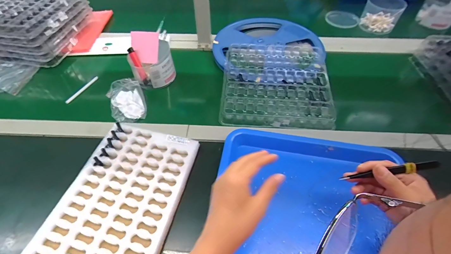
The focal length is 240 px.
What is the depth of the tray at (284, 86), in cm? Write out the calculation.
Opposite edges: (220, 97), (332, 97)
Actual span ≈ 28.4 cm
Apparent span = 332 − 220 = 112 px
Depth = focal length × actual span / apparent span = 240 × 28.4 / 112 = 60.9 cm
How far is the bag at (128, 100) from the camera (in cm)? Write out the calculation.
Opposite edges: (127, 78), (127, 122)
Actual span ≈ 10.5 cm
Apparent span = 122 − 78 = 44 px
Depth = focal length × actual span / apparent span = 240 × 10.5 / 44 = 57.3 cm
